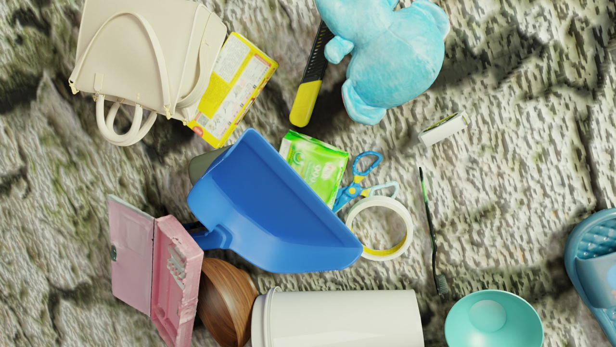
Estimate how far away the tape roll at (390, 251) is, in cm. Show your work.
Edge pixels: (345, 224), (413, 224)
Physical span across the line of sight ≈ 9.5 cm
Span in pixels = 413 - 345 = 68 px
Focal length ≈ 440 px
Distance = focal length · physical span / span in pixels = 440 · 9.5 / 68 = 61.5 cm
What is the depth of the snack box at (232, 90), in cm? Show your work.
Edge pixels: (256, 46), (196, 133)
Physical span across the line of sight ≈ 15.2 cm
Span in pixels = √((256 - 196)² + (133 - 46)²) = 106 px
Distance = focal length · physical span / span in pixels = 440 · 15.2 / 106 = 63.1 cm
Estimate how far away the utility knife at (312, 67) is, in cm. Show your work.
Edge pixels: (328, 29), (296, 126)
Physical span across the line of sight ≈ 13.8 cm
Span in pixels = √((328 - 296)² + (126 - 29)²) = 102 px
Distance = focal length · physical span / span in pixels = 440 · 13.8 / 102 = 59.5 cm
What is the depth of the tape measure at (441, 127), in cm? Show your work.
Edge pixels: (420, 141), (468, 116)
Physical span across the line of sight ≈ 6.8 cm
Span in pixels = √((468 - 420)² + (141 - 116)²) = 54 px
Distance = focal length · physical span / span in pixels = 440 · 6.8 / 54 = 55.4 cm
